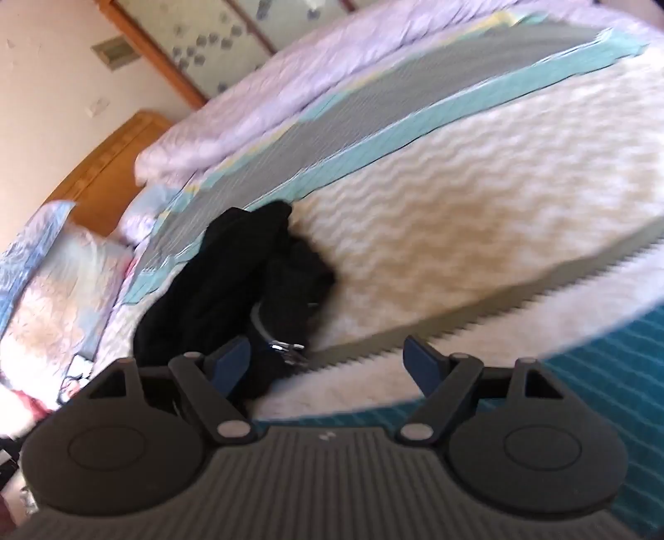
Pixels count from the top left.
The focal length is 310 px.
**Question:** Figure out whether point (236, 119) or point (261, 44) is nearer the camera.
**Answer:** point (236, 119)

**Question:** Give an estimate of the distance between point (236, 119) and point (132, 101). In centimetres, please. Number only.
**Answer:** 133.7

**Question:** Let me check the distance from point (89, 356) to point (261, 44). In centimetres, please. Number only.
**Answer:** 208.3

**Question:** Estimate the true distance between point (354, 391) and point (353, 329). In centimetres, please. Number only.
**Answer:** 4.4

